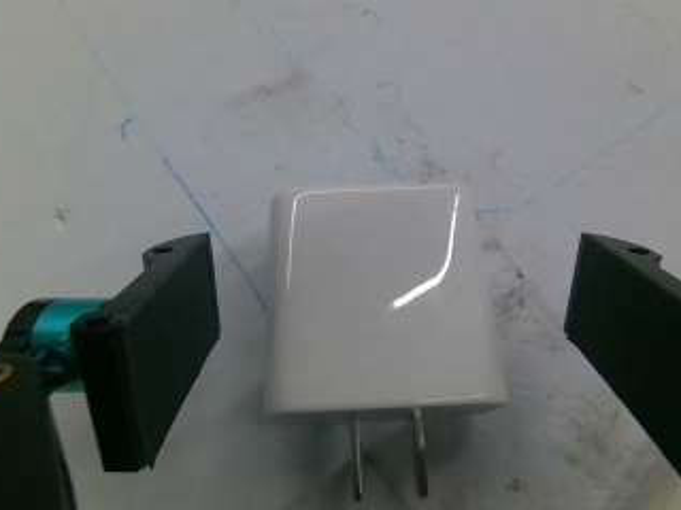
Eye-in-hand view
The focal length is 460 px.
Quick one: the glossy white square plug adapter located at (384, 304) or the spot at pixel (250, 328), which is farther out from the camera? The spot at pixel (250, 328).
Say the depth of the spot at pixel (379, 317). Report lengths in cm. 9.2 centimetres.
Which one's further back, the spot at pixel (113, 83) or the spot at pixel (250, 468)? The spot at pixel (113, 83).
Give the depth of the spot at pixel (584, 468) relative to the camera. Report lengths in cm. 10.4 centimetres.
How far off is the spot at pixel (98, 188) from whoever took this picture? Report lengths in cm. 13.6 centimetres.
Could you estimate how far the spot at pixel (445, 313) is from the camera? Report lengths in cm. 9.2 centimetres.
